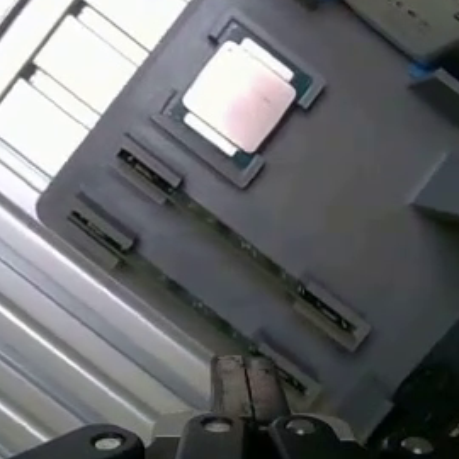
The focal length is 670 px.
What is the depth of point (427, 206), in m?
0.302
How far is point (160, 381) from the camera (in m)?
0.335
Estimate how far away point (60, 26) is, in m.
0.331
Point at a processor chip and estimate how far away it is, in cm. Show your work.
Location: (242, 94)
Edge pixels: (208, 140), (270, 55)
Apparent size = sqrt((270 - 208)**2 + (140 - 55)**2) = 105 px
True size ~ 4.9 cm
Distance from the camera = focal length * true size / apparent size = 670 * 4.9 / 105 = 31.3 cm
